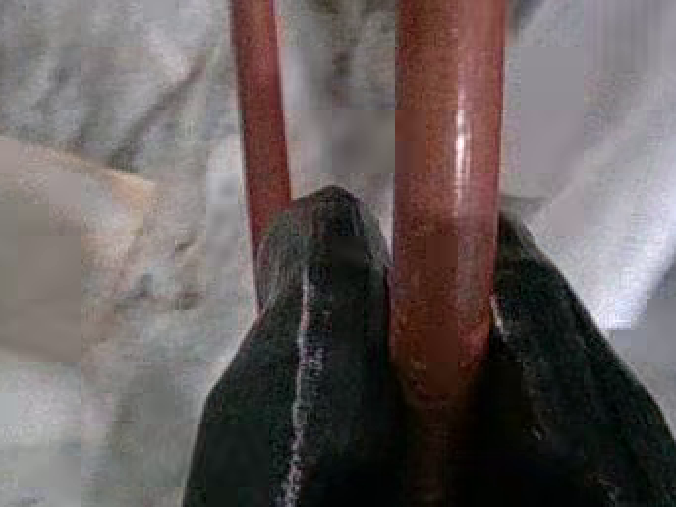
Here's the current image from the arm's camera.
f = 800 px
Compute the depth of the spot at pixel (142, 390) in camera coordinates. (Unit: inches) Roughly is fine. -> 31 inches
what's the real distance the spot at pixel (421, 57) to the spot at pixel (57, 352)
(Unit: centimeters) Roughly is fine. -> 79 centimeters
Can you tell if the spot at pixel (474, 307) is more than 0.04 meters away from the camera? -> yes
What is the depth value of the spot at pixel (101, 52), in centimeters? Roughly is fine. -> 89 centimeters
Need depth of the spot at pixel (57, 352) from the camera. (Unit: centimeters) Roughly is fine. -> 79 centimeters
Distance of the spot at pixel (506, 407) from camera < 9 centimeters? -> yes
